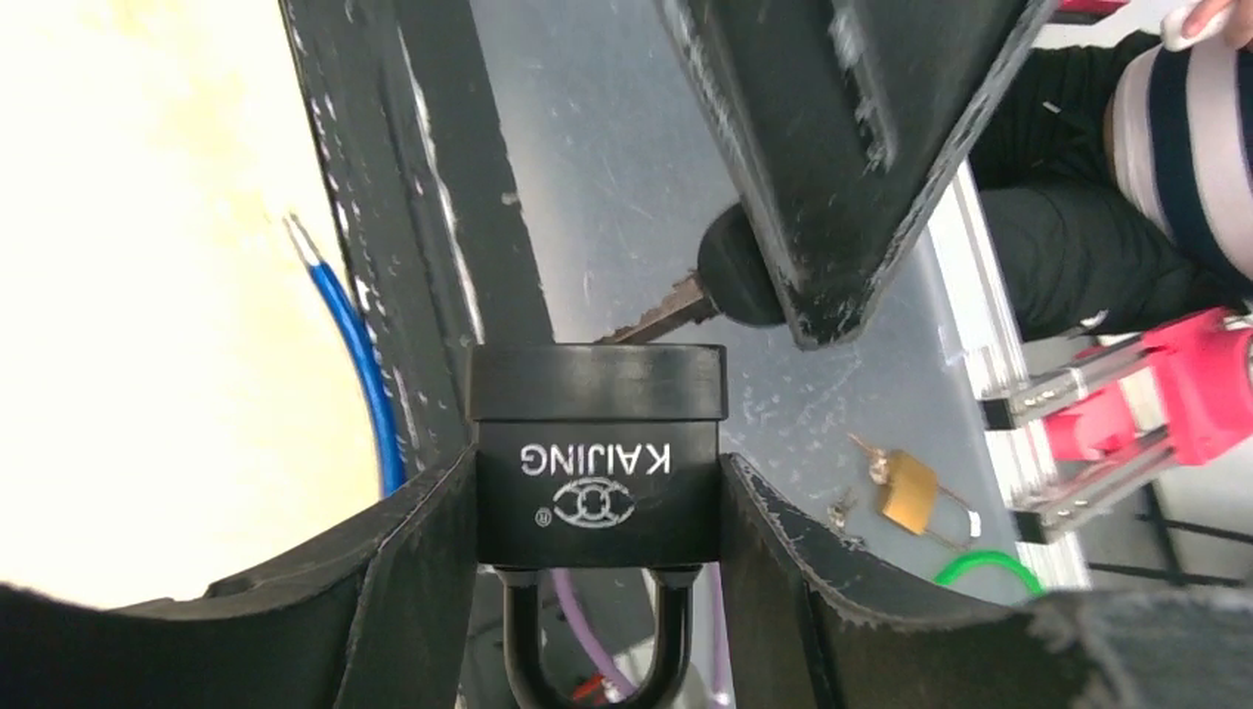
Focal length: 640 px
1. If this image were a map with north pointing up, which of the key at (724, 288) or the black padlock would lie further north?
The key.
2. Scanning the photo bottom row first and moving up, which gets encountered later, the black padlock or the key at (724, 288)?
The key.
